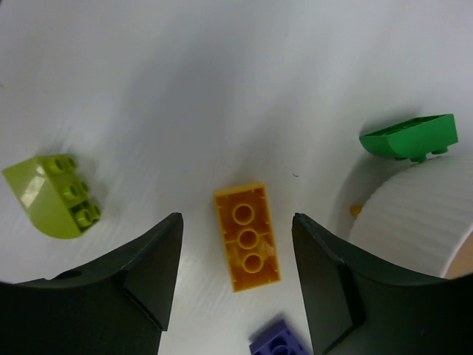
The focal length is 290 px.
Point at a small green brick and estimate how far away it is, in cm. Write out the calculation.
Pixel: (45, 184)
Opposite edges: (33, 157), (75, 237)
Span in pixels = √((75 − 33)² + (237 − 157)²) = 90 px
True span ≈ 4.7 cm
Distance from the camera = focal length × true span ÷ span in pixels = 290 × 4.7 ÷ 90 = 15.1 cm
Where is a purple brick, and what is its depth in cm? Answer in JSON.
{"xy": [278, 340], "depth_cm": 20.7}
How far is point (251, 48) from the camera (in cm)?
18.6
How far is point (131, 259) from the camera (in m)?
0.090
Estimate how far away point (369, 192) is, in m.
0.211
